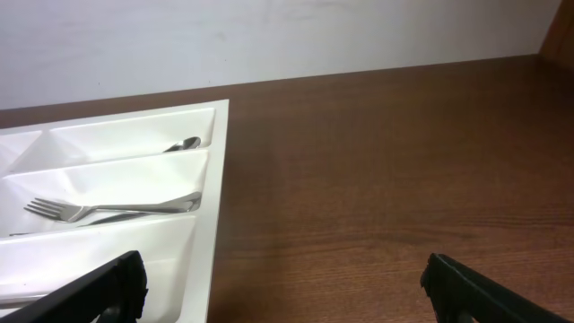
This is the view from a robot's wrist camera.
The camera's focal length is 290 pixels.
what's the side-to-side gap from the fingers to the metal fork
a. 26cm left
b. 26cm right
a.
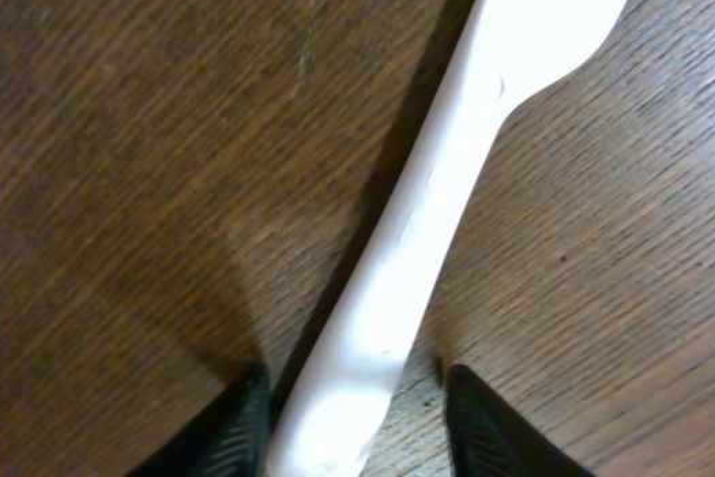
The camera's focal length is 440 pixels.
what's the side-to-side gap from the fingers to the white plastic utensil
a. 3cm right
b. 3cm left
a.
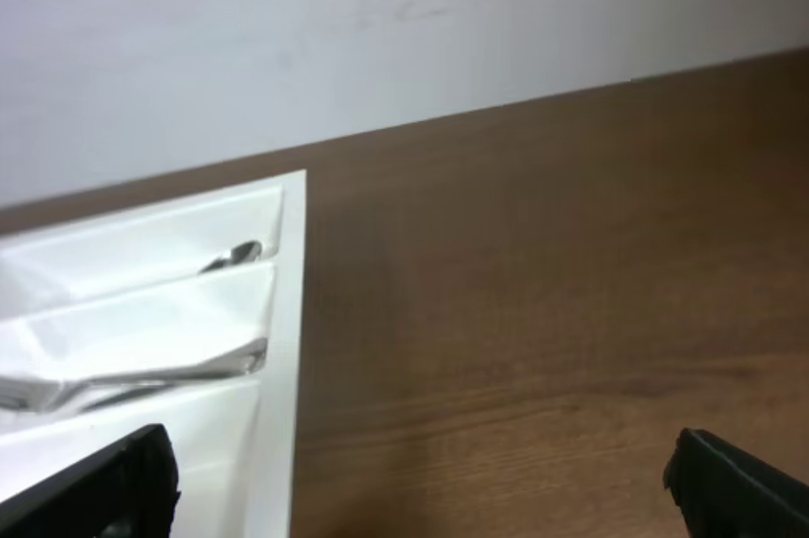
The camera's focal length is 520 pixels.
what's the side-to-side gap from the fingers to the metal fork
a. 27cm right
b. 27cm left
b.
